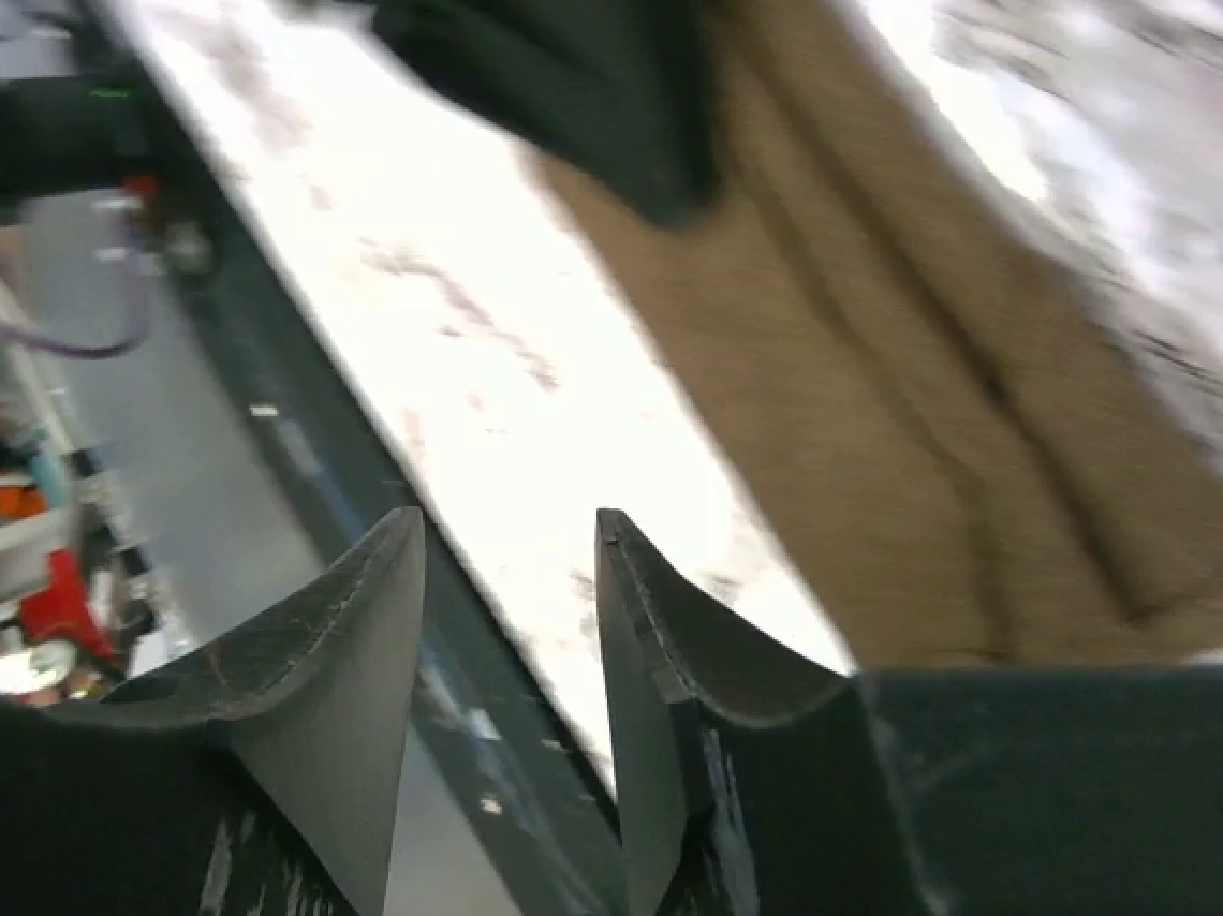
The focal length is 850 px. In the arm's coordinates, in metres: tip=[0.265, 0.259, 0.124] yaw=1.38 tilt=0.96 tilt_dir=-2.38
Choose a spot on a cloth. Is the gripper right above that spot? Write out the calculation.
Cloth: pixel (968, 475)
Going straight down, the gripper lands at: (778, 413)
Error right in the picture ≈ 0.040 m
Error up in the picture ≈ -0.006 m
Picture right, in the arm's axes = (cos(yaw), sin(yaw)) = (cos(1.38), sin(1.38)) = (0.190, 0.982)
Picture up, in the arm's axes = (-sin(yaw), cos(yaw)) = (-0.982, 0.190)
Move = error right × picture right + error up × picture up = 0.040 × (0.190, 0.982) + (-0.006) × (-0.982, 0.190) = (0.013, 0.038) m
Target = tip + move = (0.265, 0.259) + (0.013, 0.038) = (0.278, 0.297) m
Distance to move = √(0.013² + 0.038²) = 0.040 m
Lined up (within 0.02 m)? 0.040 ≥ 0.02, so no
